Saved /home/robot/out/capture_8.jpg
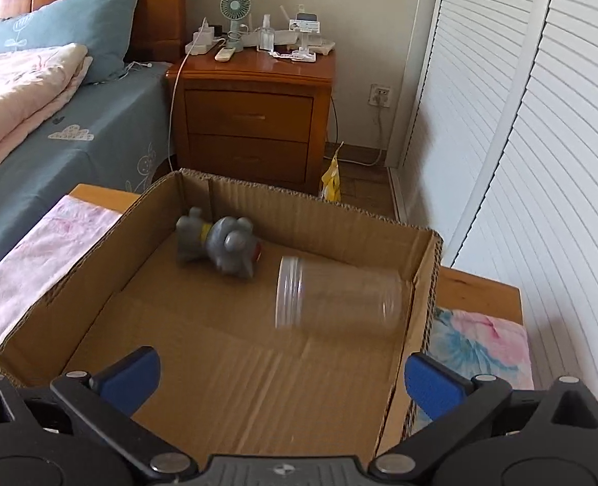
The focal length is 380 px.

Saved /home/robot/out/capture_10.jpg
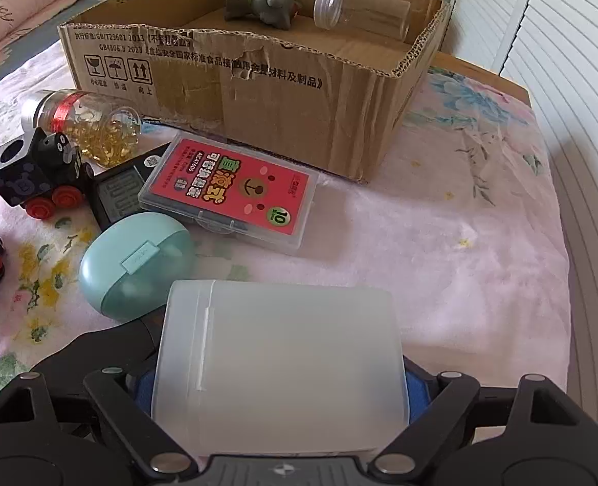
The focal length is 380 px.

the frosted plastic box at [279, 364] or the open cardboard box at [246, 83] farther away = The open cardboard box.
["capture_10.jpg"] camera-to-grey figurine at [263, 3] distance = 33 cm.
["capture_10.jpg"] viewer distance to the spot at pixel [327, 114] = 19 cm.
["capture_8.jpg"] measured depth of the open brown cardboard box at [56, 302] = 23 cm.
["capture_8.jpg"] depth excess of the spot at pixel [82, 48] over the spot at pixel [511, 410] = 78 cm.
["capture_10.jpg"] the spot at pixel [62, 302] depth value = 17 cm.
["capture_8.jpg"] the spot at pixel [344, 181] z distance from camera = 148 cm.
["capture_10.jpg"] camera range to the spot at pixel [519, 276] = 19 cm.
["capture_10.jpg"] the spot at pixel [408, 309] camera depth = 18 cm.
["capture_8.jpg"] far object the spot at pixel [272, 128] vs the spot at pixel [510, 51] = The spot at pixel [272, 128].
